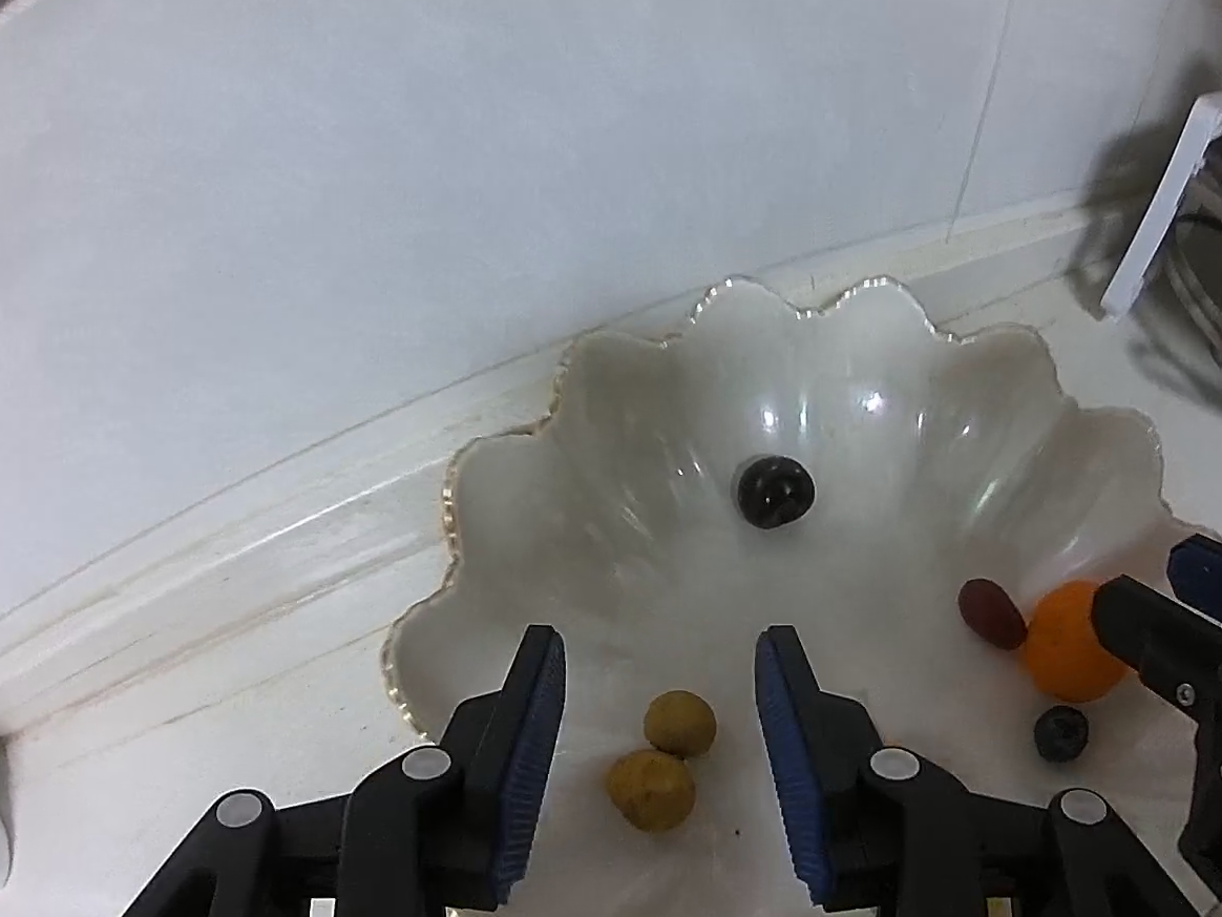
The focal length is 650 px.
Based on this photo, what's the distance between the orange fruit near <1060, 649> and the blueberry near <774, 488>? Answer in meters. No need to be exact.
~0.12 m.
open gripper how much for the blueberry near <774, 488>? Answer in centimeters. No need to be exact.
~3 cm.
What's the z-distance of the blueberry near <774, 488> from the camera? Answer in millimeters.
~241 mm.
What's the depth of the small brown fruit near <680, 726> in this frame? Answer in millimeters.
~196 mm.
